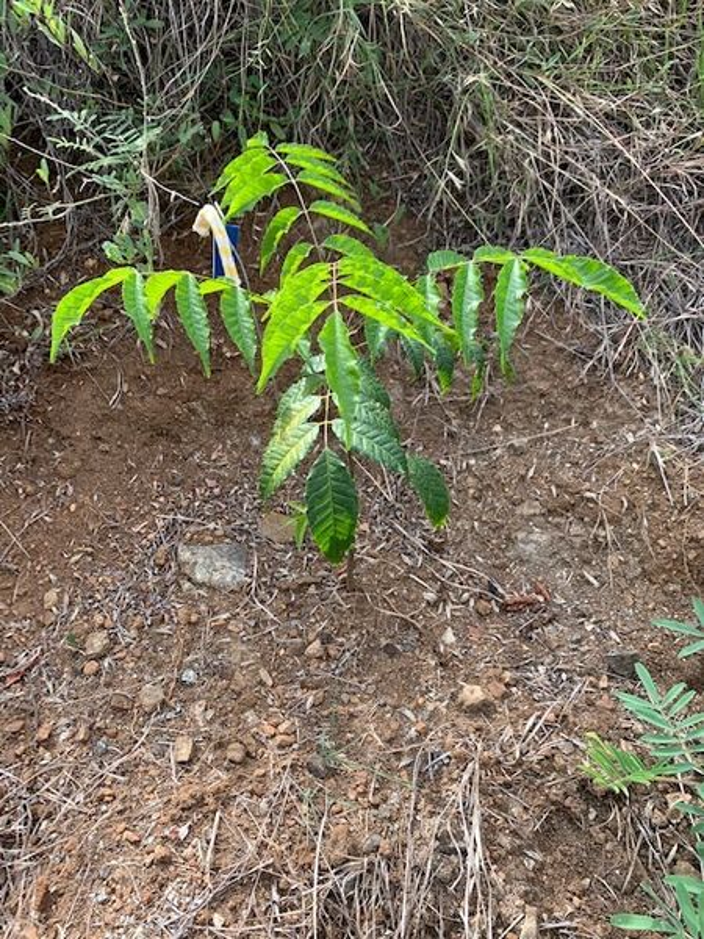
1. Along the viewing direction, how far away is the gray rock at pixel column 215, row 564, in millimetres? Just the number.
1367
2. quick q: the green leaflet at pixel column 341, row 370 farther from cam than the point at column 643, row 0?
no
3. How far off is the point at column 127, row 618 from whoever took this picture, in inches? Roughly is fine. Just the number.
53
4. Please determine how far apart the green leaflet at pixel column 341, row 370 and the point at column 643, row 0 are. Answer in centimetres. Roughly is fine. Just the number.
81
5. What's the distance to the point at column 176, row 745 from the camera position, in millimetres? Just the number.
1255
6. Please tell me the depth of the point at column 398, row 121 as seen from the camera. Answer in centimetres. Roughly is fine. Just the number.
153
